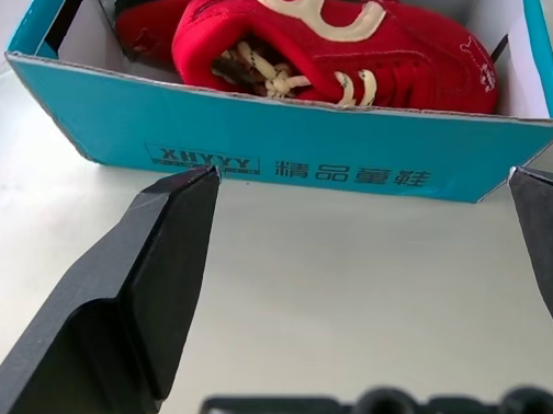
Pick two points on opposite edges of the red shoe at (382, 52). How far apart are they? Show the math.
True size ~ 14.8 cm
Edge pixels: (178, 28), (493, 65)
Apparent size = sqrt((493 - 178)**2 + (65 - 28)**2) = 317 px
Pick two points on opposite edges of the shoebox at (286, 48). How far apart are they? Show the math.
True size ~ 20.5 cm
Edge pixels: (8, 48), (551, 48)
Apparent size = 551 - 8 = 543 px
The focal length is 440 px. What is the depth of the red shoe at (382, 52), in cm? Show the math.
Distance from the camera = focal length * true size / apparent size = 440 * 14.8 / 317 = 20.5 cm
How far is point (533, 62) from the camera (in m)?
0.183
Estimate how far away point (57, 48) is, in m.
0.166
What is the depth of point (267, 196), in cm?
20.8
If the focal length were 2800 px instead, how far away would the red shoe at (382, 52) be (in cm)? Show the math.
Distance from the camera = focal length * true size / apparent size = 2800 * 14.8 / 317 = 130.7 cm
